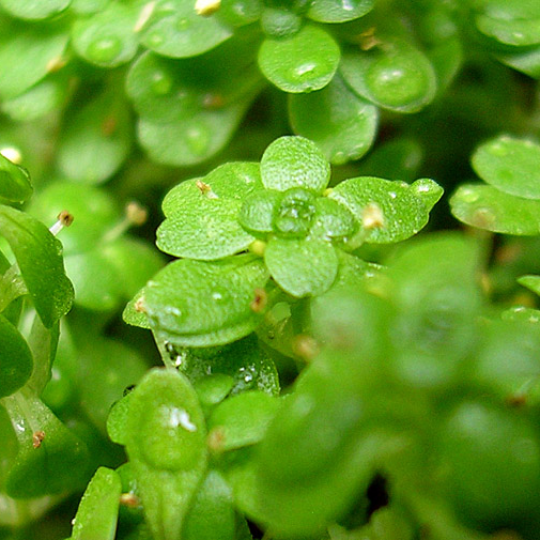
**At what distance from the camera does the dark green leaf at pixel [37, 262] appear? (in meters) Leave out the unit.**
0.041

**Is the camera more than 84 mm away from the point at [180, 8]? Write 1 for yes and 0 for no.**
0

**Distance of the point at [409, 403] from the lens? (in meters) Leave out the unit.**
0.034

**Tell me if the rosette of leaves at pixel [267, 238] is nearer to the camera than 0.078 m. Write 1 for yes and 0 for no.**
1

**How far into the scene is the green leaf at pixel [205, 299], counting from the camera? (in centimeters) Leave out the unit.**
4.1

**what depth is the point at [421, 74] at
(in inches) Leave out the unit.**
2.0

